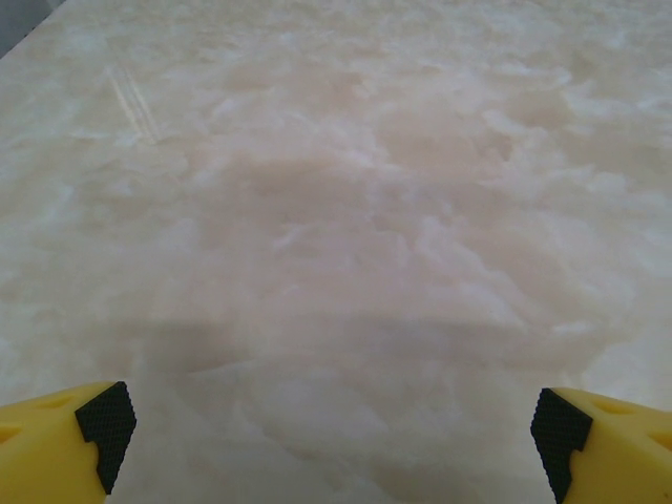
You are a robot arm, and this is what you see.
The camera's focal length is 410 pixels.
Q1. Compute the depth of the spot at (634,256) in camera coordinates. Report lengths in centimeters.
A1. 17.2 cm

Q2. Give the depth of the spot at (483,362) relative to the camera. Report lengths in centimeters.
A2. 14.8 cm

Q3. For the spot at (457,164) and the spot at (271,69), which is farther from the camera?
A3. the spot at (271,69)

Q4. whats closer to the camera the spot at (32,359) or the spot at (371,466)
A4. the spot at (371,466)

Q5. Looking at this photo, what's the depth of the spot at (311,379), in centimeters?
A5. 14.6 cm

